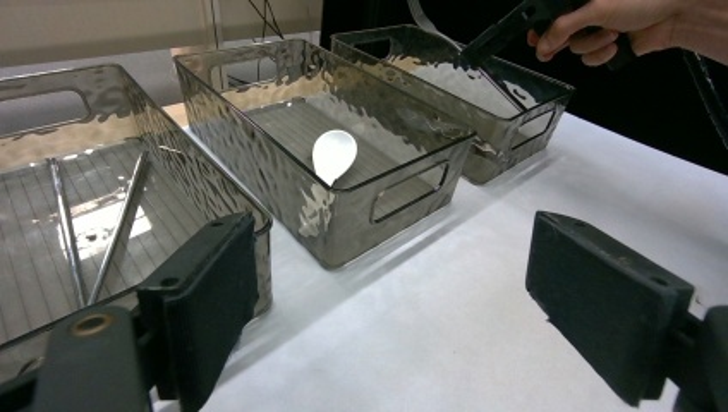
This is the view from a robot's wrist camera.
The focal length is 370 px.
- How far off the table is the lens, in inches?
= 8.5
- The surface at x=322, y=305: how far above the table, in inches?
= 0.0
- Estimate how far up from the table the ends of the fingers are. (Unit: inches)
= 5.5
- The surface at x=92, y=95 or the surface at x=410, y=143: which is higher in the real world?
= surface at x=92, y=95
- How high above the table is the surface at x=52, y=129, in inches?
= 1.1
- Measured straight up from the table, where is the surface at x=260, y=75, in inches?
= 1.7
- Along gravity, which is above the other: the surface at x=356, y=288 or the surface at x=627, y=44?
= surface at x=627, y=44
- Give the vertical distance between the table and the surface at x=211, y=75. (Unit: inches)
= 2.1
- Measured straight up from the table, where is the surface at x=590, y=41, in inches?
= 5.5
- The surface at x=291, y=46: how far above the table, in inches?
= 2.8
